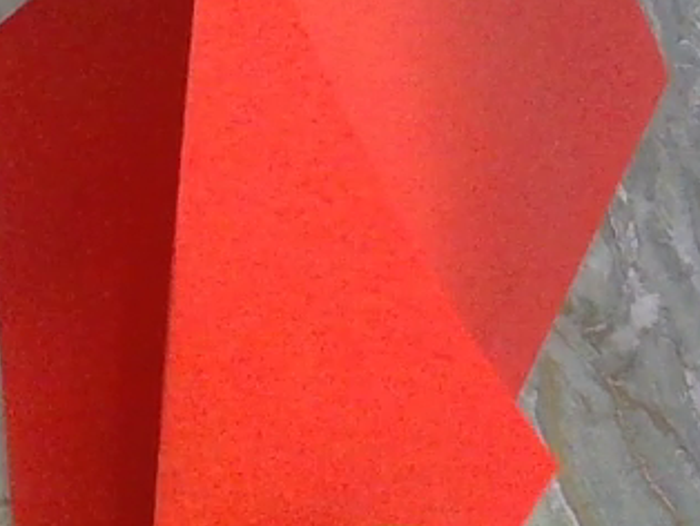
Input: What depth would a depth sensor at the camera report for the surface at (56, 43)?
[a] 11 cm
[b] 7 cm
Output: [a] 11 cm
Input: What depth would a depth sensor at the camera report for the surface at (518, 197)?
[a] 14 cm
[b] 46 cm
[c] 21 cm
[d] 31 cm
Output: [a] 14 cm
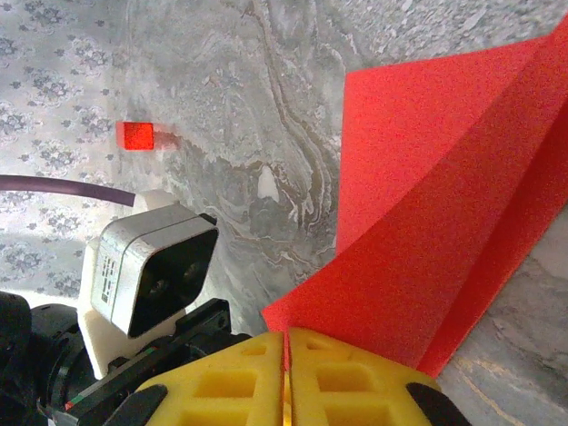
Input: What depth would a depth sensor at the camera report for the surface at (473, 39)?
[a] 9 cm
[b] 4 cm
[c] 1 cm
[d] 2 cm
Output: [a] 9 cm
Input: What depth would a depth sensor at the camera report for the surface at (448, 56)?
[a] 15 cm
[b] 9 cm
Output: [b] 9 cm
